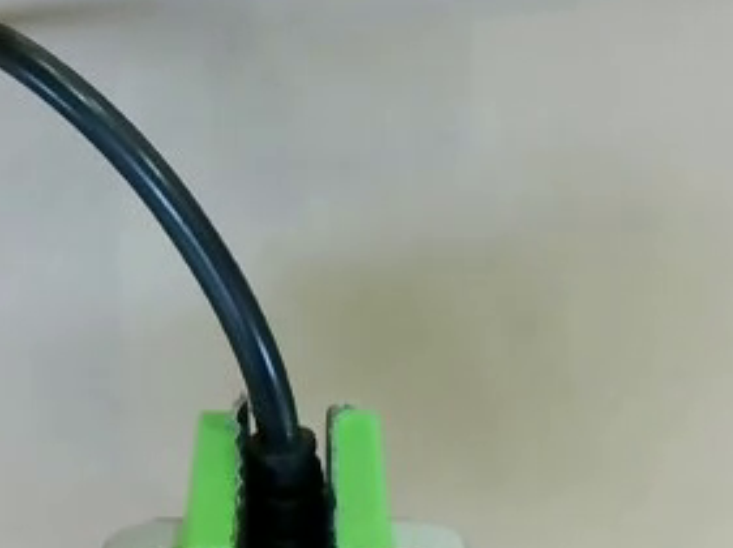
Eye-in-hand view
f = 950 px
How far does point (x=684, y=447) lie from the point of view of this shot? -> About 27.8 centimeters.
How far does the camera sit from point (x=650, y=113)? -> About 25.9 centimeters.
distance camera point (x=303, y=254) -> About 26.1 centimeters.
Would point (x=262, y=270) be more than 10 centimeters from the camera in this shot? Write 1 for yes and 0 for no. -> 1
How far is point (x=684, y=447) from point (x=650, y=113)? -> About 10.1 centimeters.
